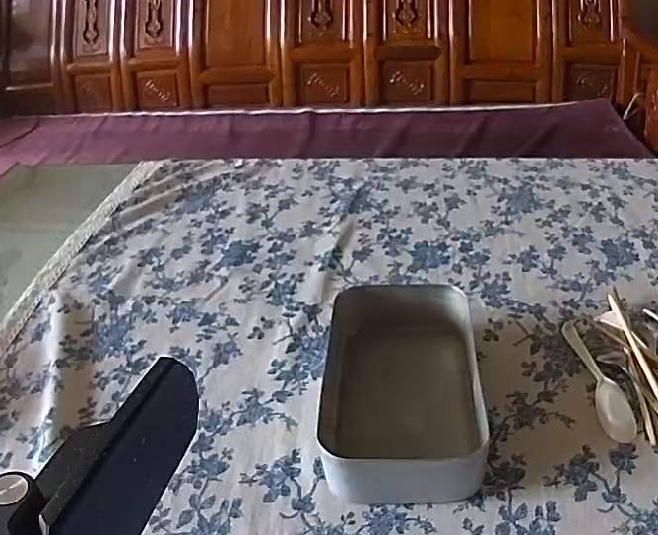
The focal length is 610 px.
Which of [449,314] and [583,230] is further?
[583,230]

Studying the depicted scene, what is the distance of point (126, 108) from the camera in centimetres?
165.0

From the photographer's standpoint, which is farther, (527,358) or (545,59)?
(545,59)

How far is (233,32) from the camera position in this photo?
5.012 ft

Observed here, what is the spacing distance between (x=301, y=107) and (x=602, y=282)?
1.097 meters

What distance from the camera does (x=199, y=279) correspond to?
69.4 cm

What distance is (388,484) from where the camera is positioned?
0.406 metres

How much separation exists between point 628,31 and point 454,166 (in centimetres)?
78.2

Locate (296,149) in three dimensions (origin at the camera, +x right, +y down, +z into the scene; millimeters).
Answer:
(-72, -252, 1291)

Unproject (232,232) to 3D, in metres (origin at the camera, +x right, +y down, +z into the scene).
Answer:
(-0.125, -0.044, 0.781)

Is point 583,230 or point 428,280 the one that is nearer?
point 428,280

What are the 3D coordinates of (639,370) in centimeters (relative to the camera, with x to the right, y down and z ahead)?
(27.2, 10.0, 48.7)

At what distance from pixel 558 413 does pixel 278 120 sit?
1.140 m

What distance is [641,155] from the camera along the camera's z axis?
3.722ft

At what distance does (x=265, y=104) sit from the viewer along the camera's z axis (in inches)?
62.21

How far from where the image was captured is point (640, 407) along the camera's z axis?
460 mm

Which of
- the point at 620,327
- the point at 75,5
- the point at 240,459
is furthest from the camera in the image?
the point at 75,5

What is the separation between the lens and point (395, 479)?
15.87 inches

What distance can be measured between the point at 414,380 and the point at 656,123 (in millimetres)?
975

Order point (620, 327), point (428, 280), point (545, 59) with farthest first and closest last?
point (545, 59), point (428, 280), point (620, 327)

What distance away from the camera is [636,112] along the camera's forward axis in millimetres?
1272

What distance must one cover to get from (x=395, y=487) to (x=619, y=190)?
1.964ft

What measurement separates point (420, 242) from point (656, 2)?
1.202 metres
